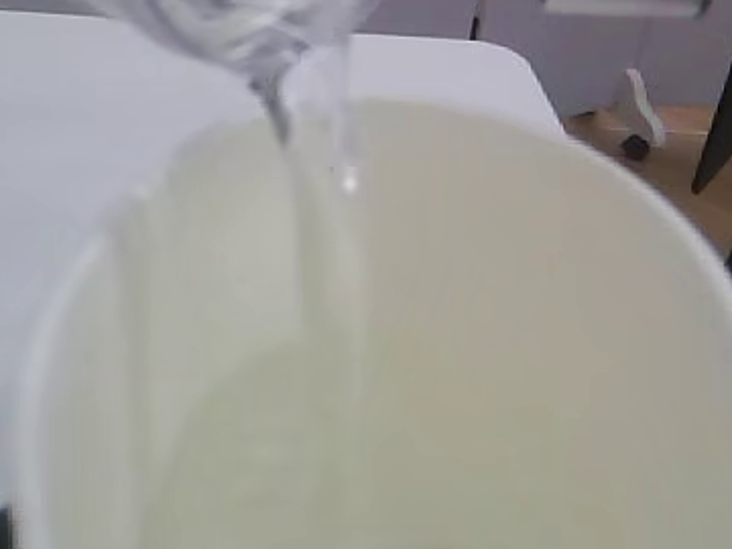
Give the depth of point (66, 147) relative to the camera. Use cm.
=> I'd estimate 37.7 cm.
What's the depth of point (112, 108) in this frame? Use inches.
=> Around 16.0 in.
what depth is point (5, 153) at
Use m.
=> About 0.369 m.
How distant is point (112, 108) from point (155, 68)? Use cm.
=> Approximately 4.3 cm.
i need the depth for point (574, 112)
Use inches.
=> Estimated at 66.3 in.
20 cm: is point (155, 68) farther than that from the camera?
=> Yes.
